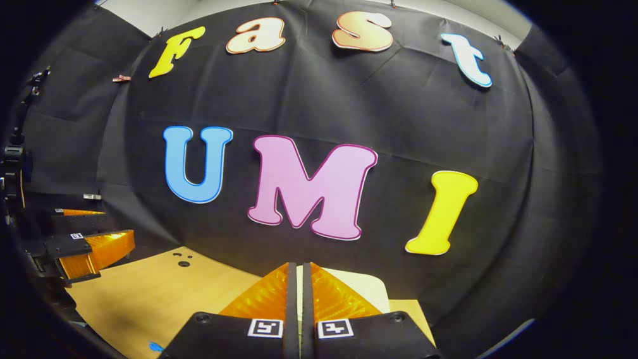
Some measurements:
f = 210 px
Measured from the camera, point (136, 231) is 65.1 cm away.
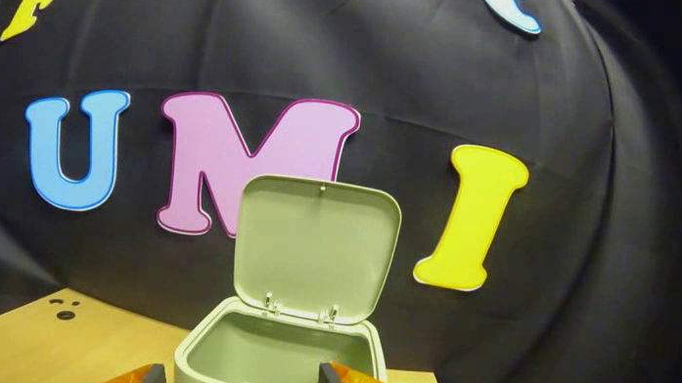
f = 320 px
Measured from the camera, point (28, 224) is 50.9 cm away.
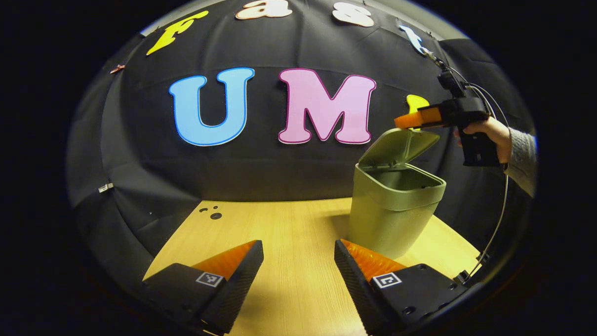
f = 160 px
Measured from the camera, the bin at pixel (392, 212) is 25.1 cm away.
